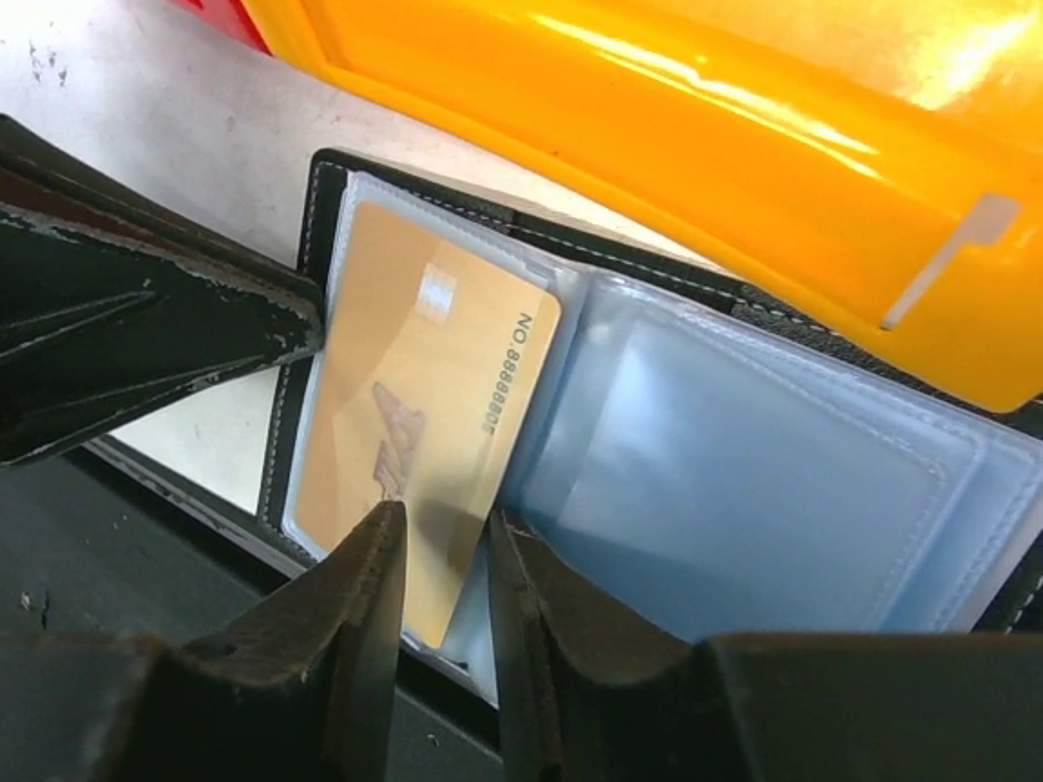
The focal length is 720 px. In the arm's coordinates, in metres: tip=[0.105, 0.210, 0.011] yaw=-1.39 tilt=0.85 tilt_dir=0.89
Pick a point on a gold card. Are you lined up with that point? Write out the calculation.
Gold card: pixel (440, 337)
Spot straight below the gripper: (456, 510)
Error right in the picture ≈ -0.004 m
Error up in the picture ≈ 0.037 m
Picture right, in the arm's axes = (cos(yaw), sin(yaw)) = (cos(-1.39), sin(-1.39)) = (0.180, -0.984)
Picture up, in the arm's axes = (-sin(yaw), cos(yaw)) = (0.984, 0.180)
Move = error right * picture right + error up * picture up = -0.004 * (0.180, -0.984) + 0.037 * (0.984, 0.180) = (0.036, 0.011) m
Target = tip + move = (0.105, 0.210) + (0.036, 0.011) = (0.141, 0.221) m
Distance to move = sqrt(0.036^2 + 0.011^2) = 0.038 m
Lined up (within 0.02 m)? 0.038 >= 0.02, so no
